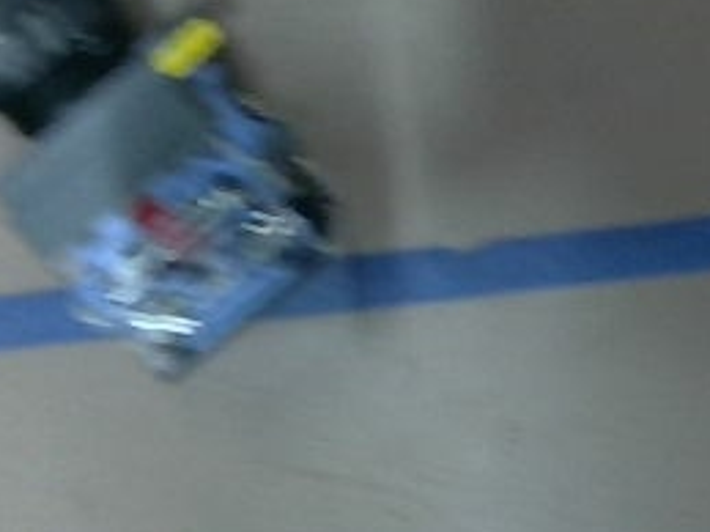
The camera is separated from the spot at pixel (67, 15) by 21 centimetres.
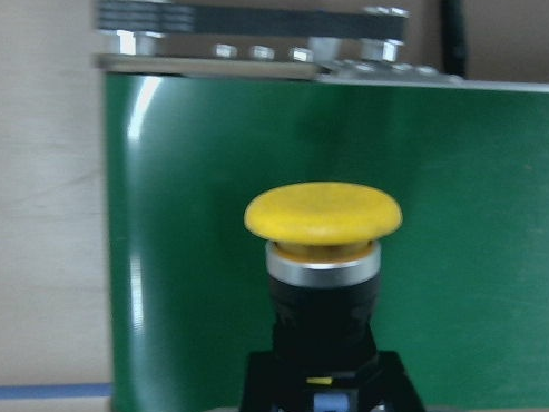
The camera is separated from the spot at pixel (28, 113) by 25 centimetres.
